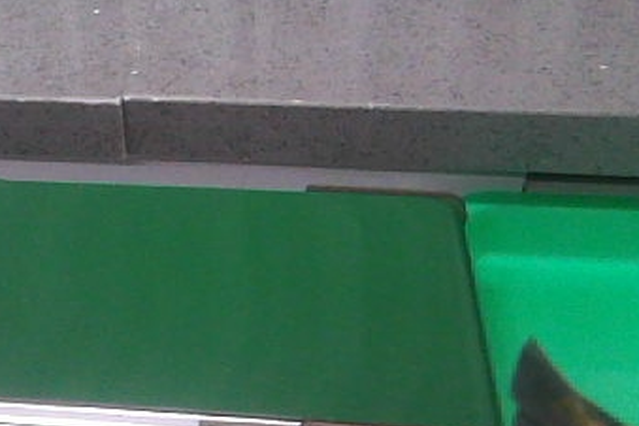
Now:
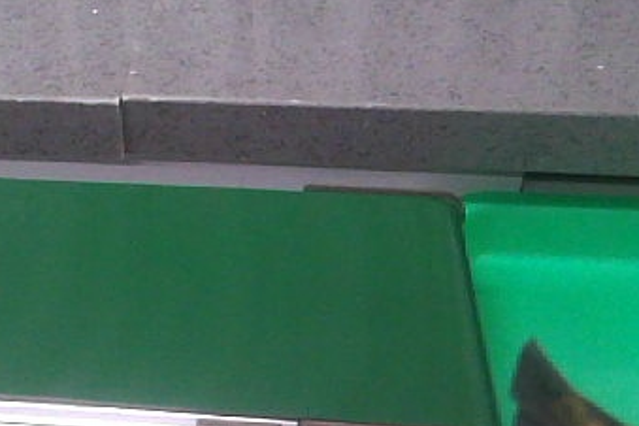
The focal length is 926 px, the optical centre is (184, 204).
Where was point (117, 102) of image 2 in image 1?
[119, 102]
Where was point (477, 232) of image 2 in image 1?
[480, 233]
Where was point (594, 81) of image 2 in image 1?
[597, 82]
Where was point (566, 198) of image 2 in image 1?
[568, 199]
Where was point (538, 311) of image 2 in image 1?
[540, 312]
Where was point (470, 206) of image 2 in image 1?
[472, 206]
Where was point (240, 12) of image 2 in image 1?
[241, 12]
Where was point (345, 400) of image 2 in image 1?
[347, 402]
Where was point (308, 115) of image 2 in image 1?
[309, 116]
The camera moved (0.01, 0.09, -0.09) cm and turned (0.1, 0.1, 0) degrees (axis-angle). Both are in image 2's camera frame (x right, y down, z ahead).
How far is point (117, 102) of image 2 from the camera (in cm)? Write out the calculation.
Match in image 1: (119, 102)
Lens distortion: small
Corrected for the turn = (119, 102) rotated by (-0.1, -0.1, 0) degrees = (117, 104)
Parallax in y = 104 − 102 = 2 px, too small to triangulate
Depth ≈ 51.0 cm
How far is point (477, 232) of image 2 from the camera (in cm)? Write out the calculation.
Match in image 1: (480, 233)
Lens distortion: small
Corrected for the turn = (480, 233) rotated by (-0.1, -0.1, 0) degrees = (478, 235)
Parallax in y = 235 − 232 = 3 px, too small to triangulate
Depth ≈ 53.0 cm
